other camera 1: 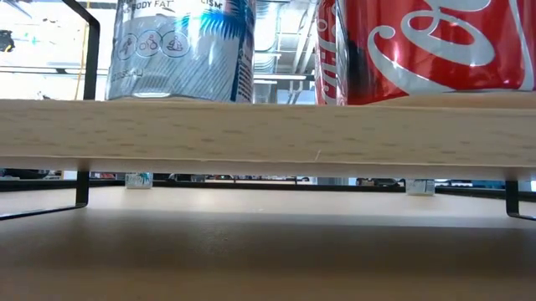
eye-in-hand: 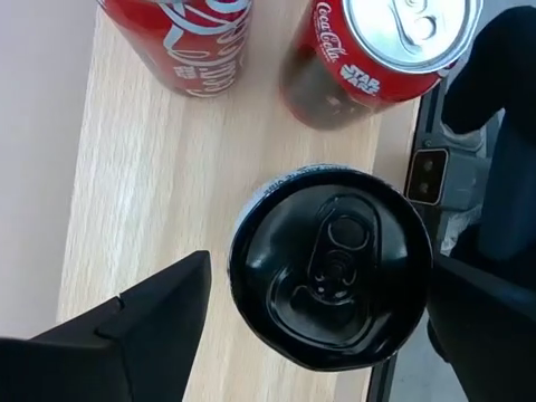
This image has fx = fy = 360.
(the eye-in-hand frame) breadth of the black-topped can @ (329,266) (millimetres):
53
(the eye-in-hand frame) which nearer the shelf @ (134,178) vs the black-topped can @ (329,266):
black-topped can
